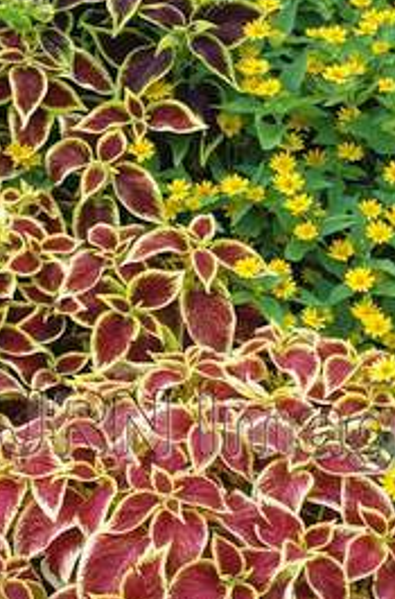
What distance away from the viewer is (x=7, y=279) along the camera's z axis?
2.93 metres

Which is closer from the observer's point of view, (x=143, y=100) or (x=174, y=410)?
(x=174, y=410)

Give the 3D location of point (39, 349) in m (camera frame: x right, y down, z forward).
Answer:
(-0.25, 0.08, 2.90)

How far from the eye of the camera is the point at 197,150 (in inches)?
131

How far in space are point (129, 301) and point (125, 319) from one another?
0.10 feet

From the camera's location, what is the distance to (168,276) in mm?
2902

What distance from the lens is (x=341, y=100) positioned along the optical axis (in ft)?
10.4

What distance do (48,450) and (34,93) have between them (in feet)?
2.79

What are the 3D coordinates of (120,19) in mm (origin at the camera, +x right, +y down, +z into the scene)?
(-139, -507, 3353)

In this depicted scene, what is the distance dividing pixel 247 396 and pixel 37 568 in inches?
15.6

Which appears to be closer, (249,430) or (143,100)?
(249,430)

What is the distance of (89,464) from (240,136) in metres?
0.96

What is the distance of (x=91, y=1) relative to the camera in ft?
11.2

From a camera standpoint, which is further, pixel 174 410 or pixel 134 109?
pixel 134 109

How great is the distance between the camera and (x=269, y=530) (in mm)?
2482

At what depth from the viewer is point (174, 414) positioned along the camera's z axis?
2608 mm

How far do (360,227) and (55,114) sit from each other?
60 cm

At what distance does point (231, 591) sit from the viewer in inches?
94.9

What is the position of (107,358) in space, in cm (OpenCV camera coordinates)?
(-14, 9, 286)

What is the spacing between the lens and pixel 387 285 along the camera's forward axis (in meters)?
2.97

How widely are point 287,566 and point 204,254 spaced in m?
0.69
